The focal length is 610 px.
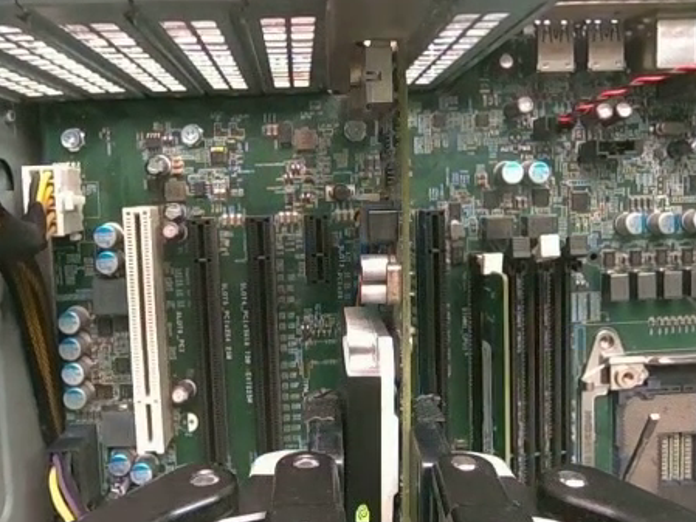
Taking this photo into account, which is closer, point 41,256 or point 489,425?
point 41,256

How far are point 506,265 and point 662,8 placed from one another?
0.320ft

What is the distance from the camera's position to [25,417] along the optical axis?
0.21 meters

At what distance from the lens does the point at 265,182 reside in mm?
219

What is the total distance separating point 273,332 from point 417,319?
53 millimetres

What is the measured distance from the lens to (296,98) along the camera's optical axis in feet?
0.71

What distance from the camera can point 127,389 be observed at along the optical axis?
0.22 m

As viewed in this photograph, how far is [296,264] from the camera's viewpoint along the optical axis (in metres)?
0.22

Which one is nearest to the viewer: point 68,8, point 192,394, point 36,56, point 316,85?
point 68,8

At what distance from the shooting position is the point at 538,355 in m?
0.23

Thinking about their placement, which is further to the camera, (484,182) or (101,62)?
(484,182)

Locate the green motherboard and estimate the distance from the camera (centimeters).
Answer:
(292,178), 22.0 centimeters

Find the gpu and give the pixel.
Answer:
(371, 391)

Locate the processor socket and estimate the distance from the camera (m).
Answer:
(681, 426), 0.239 m

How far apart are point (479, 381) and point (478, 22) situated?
0.14 m

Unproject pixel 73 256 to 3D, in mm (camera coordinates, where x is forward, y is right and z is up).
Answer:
(216, -98, 2)

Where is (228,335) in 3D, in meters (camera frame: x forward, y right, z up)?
(0.223, -0.044, -0.027)

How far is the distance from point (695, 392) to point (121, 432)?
0.22 m

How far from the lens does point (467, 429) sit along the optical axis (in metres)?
0.23

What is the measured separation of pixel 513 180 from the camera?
0.22 meters
